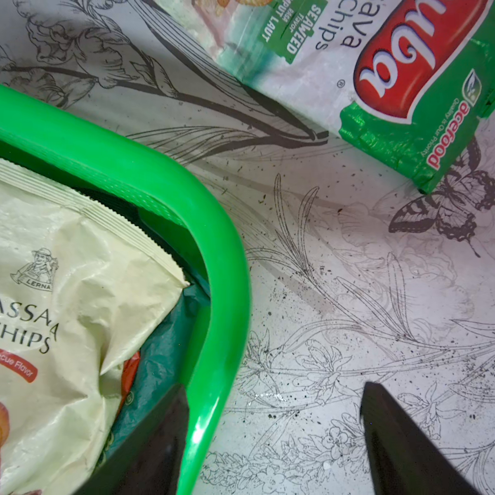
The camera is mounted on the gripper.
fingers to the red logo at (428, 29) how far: About 22.4cm.
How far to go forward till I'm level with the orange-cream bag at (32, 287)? About 9.3cm.
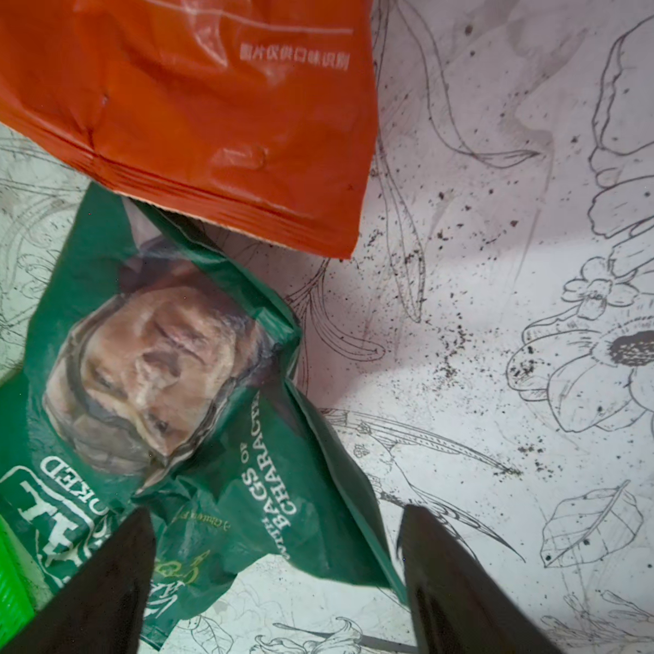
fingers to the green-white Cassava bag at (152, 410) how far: About 7.5cm.
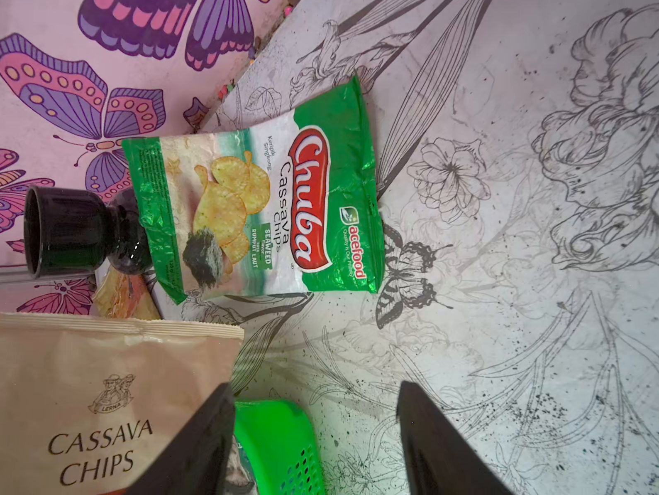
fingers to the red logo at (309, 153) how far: About 23.4cm.
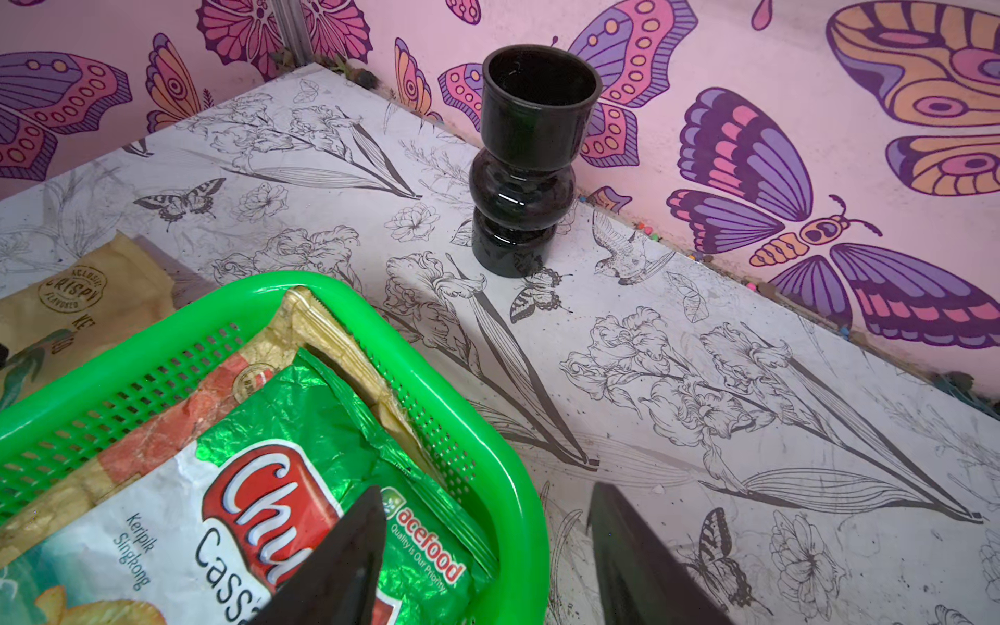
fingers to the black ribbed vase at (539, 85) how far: About 31.5cm.
